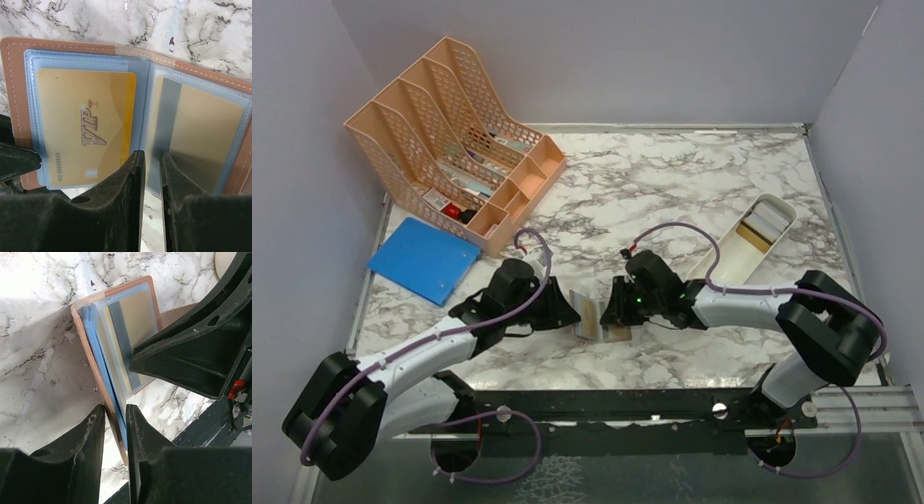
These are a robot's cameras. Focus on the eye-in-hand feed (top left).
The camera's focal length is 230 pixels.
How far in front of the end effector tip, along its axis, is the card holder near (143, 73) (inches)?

about 1.3 inches

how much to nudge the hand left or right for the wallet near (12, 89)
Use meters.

0.076 meters left

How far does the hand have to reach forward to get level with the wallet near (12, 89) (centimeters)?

about 1.5 centimeters

